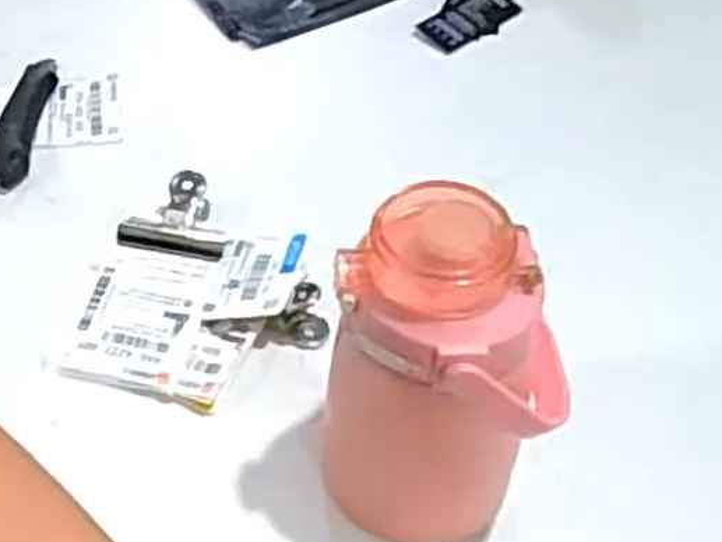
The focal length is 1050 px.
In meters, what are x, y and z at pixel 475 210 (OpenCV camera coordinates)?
(0.048, -0.027, 0.482)

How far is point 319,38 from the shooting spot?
2.890 ft

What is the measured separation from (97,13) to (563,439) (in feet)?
1.735

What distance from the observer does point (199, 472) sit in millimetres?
597

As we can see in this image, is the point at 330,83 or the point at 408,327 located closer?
the point at 408,327

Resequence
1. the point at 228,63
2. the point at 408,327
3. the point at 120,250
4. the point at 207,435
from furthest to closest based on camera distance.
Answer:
the point at 228,63
the point at 120,250
the point at 207,435
the point at 408,327

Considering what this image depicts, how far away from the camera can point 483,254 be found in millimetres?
465

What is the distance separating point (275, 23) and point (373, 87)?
98mm

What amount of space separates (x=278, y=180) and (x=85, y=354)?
0.315 metres

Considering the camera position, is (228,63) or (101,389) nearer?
(101,389)

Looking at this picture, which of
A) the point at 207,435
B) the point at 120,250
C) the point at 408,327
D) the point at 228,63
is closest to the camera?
the point at 408,327

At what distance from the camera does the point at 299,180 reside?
0.906m

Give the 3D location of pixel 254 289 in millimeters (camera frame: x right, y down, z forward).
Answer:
(-68, 12, 669)

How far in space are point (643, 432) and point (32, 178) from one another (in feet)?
1.435

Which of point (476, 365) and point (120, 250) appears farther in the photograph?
point (120, 250)

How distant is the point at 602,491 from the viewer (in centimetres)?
61.6

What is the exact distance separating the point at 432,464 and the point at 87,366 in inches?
8.75

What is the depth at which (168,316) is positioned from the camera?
65.3 cm

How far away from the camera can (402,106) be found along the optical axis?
2.930ft

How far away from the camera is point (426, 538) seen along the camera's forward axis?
585 mm

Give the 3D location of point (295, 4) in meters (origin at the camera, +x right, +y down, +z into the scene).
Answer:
(-0.057, -0.228, 0.901)

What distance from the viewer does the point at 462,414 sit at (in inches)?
19.92

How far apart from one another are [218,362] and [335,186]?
302 millimetres
